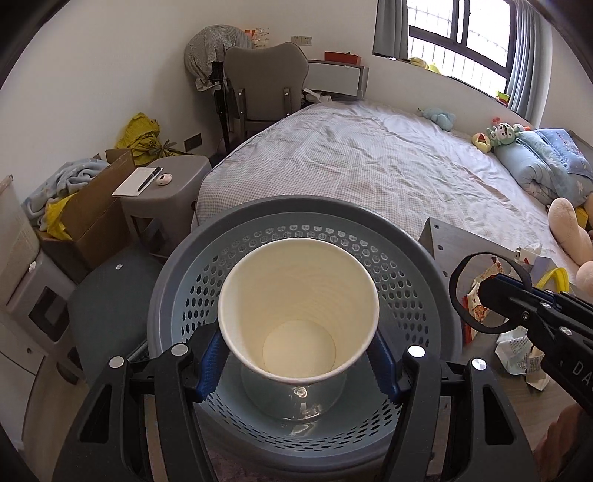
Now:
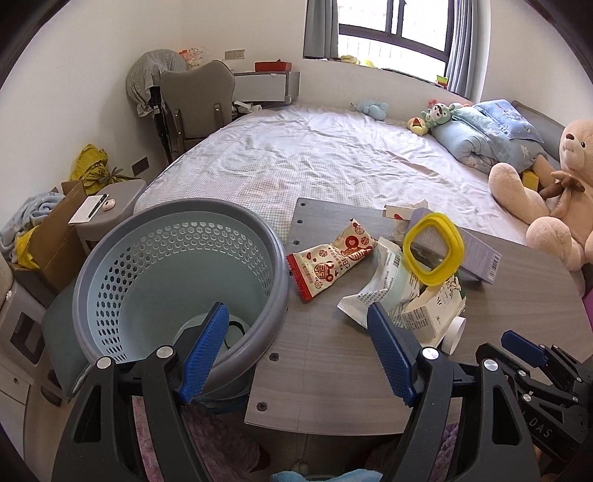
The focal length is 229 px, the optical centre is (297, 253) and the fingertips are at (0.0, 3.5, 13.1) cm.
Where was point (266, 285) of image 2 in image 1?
[404, 315]
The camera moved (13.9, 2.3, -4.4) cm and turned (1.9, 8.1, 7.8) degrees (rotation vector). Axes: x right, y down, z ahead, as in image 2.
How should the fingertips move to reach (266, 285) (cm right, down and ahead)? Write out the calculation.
Match in image 1: (404, 315)
Lens distortion: too large to triangulate
Depth ≈ 29.2 cm
Right of the camera = (x - centre x) × depth / focal length = (266 - 297) × 29.2 / 229 = -4.0 cm
Down from the camera = (y - centre y) × depth / focal length = (285 - 253) × 29.2 / 229 = 4.1 cm
From the fingertips = (right, down, depth) - fingertips = (-4.0, 4.1, 29.2) - (0.0, 3.5, 13.1) = (-4.0, 0.6, 16.1) cm
Would the fingertips close on that exact spot? no
